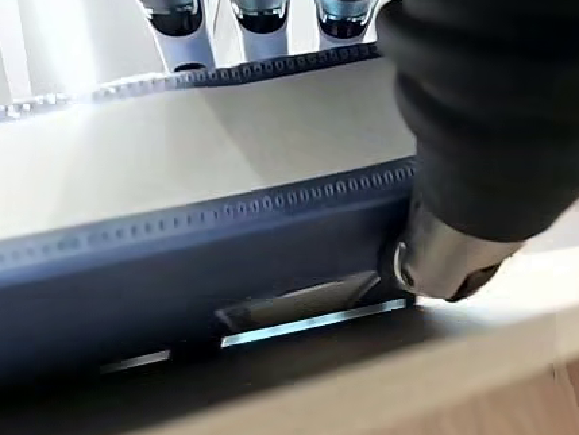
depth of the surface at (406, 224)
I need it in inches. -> 3.7 inches
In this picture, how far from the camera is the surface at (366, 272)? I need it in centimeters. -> 12.2 centimeters
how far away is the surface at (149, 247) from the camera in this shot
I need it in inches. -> 3.3 inches
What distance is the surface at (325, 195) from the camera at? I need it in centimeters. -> 9.2 centimeters
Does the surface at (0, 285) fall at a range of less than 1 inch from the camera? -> no
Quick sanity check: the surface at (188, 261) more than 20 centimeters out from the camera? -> no
